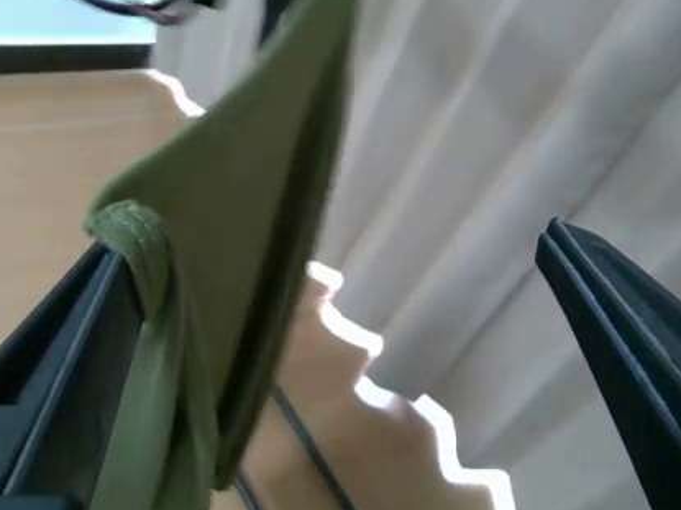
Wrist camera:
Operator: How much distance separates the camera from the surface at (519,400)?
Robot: The depth is 97.0 cm.
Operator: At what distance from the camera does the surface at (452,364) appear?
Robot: 110.8 cm.
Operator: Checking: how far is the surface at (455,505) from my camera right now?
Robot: Close to 107.4 cm.
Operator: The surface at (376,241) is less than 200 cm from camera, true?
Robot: yes
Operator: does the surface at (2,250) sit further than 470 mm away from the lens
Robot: yes
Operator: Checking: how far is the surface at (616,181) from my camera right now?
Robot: I'd estimate 76.5 cm.
